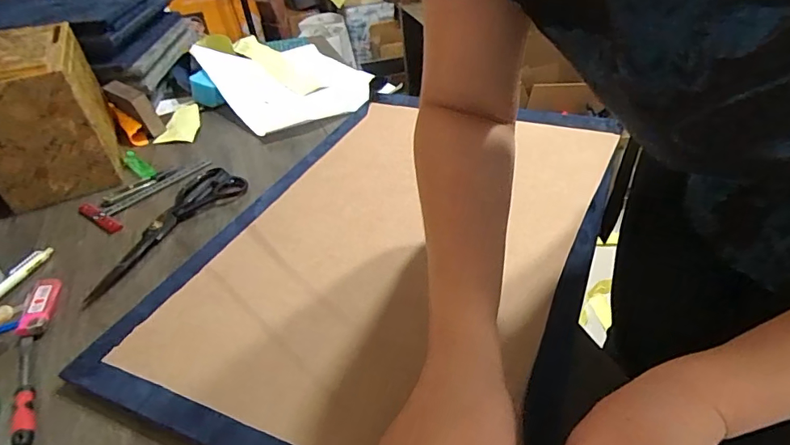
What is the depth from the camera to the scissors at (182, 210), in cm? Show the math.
Edges: (84, 299), (246, 181)
Physical size across the view ~ 25.0 cm
Size in pixels = sqrt((246 - 84)**2 + (299 - 181)**2) = 200 px
Focal length ~ 470 px
Depth = focal length * physical size / size in pixels = 470 * 25.0 / 200 = 58.8 cm
